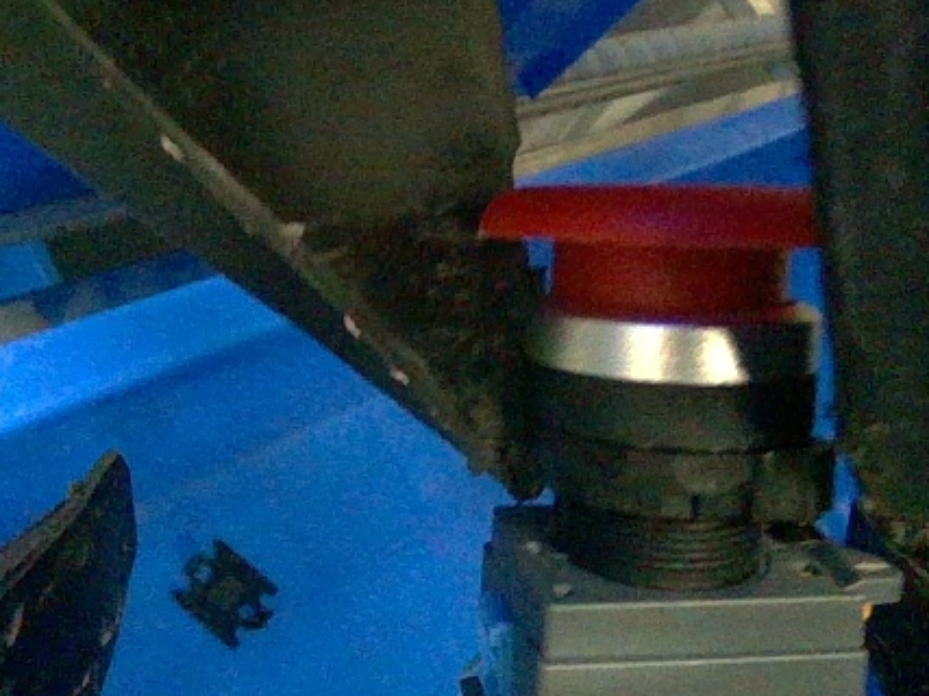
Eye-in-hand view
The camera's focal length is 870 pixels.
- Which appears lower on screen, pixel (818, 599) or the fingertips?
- pixel (818, 599)
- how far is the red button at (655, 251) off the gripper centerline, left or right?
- 1.2 centimetres right
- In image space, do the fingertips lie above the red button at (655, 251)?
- no
